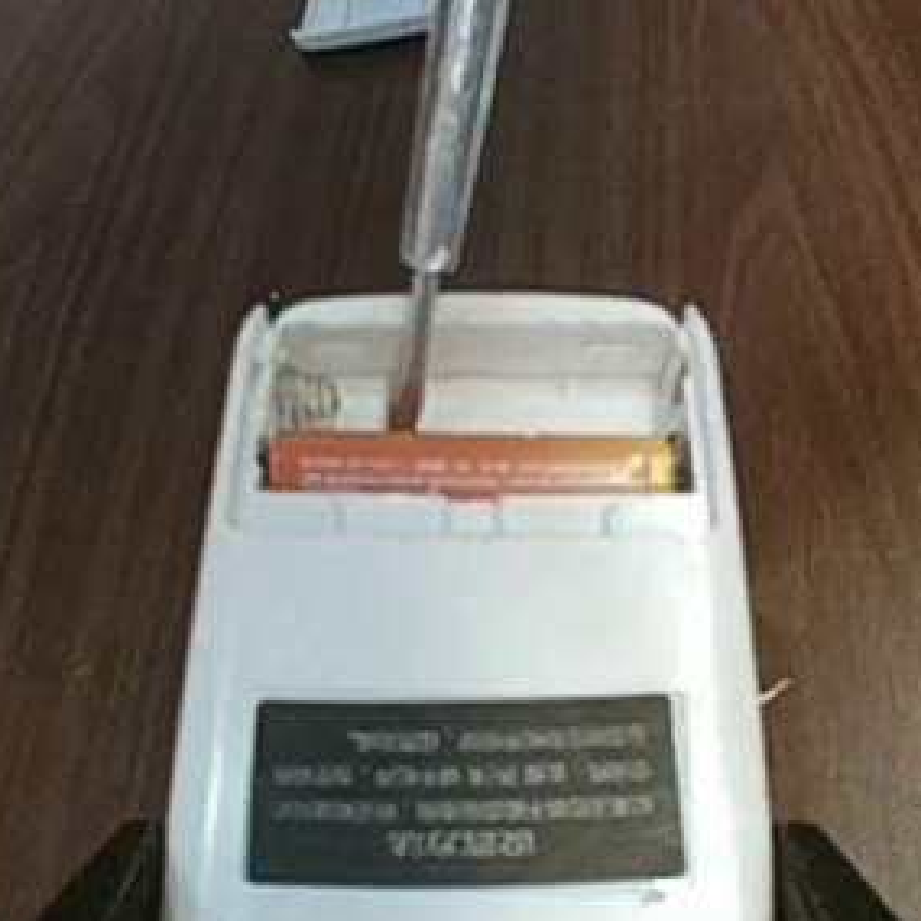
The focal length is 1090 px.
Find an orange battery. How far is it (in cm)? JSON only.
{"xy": [306, 462], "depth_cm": 11.3}
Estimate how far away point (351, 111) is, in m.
0.282
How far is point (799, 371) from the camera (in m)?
0.196
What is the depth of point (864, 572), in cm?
16.6
